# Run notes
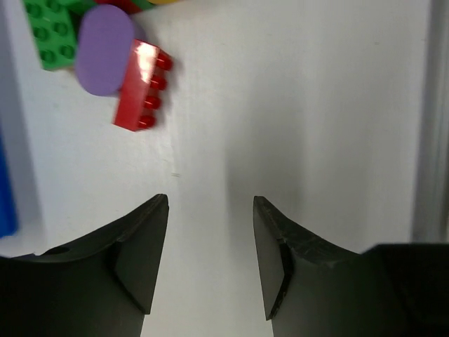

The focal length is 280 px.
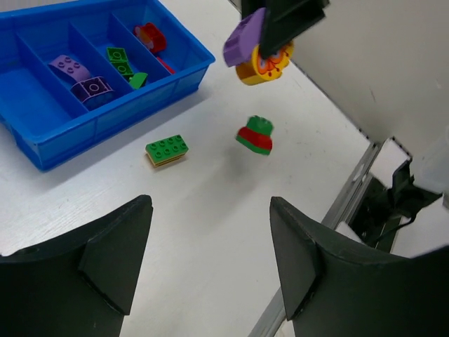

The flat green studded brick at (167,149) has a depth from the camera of 444 millimeters.
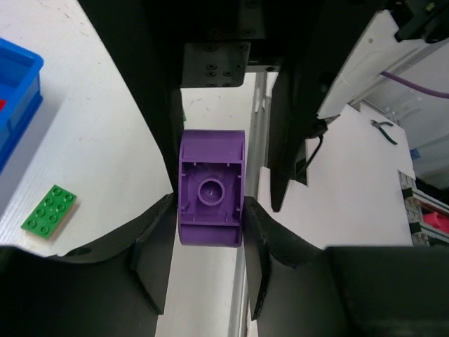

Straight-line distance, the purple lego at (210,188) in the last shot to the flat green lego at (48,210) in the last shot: 293 millimeters.
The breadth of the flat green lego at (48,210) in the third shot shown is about 34 millimeters.
